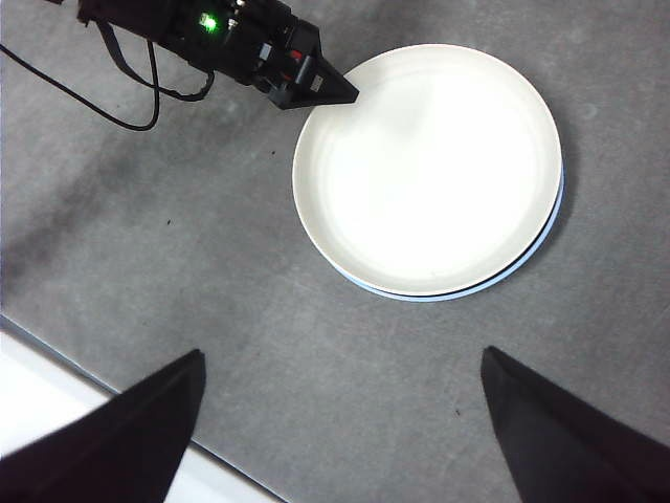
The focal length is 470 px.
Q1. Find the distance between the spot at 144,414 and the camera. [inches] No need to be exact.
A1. 4 in.

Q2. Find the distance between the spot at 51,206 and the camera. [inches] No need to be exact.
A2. 20 in.

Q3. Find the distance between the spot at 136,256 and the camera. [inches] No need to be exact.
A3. 18 in.

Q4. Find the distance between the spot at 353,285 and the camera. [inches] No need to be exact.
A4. 15 in.

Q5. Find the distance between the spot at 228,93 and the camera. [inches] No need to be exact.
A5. 19 in.

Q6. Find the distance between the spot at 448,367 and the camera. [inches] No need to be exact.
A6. 13 in.

